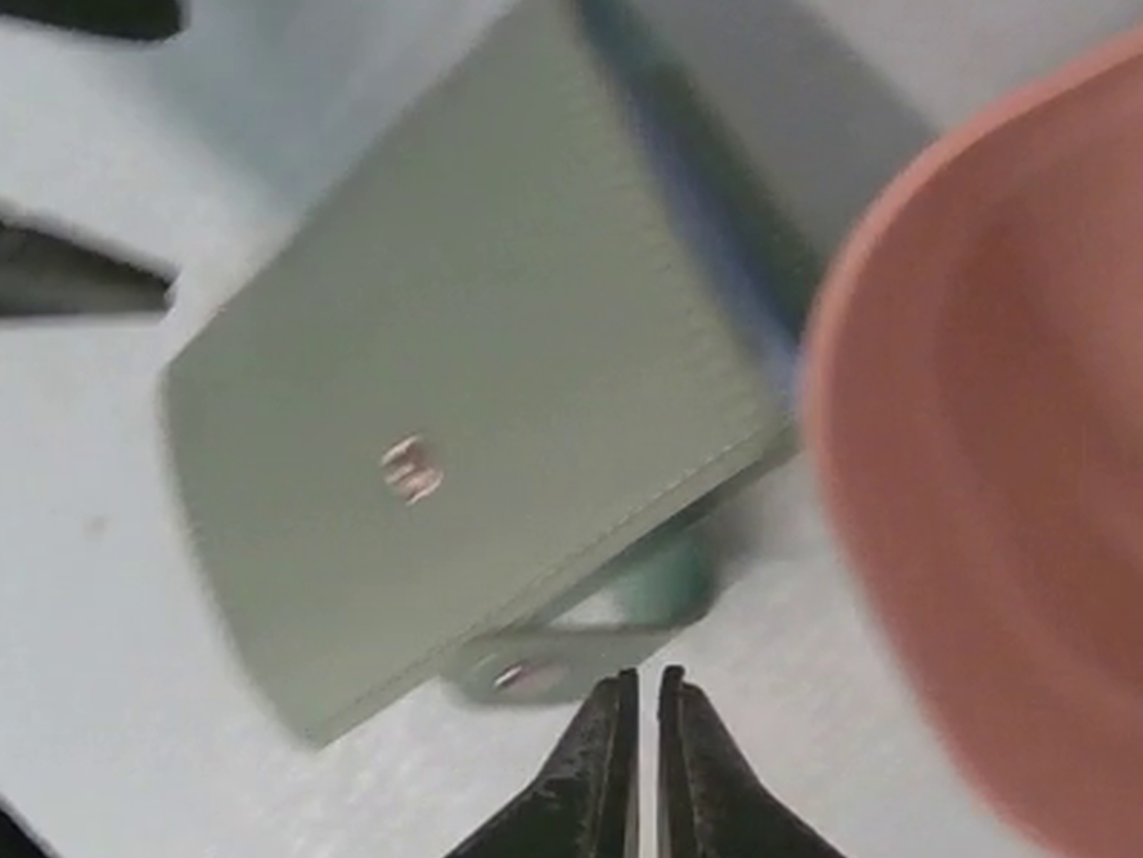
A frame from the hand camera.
I'm curious how wide the wallet is.
about 11.1 cm
Along the viewing direction, how far away is the salmon-pink oval tray?
about 17.8 cm
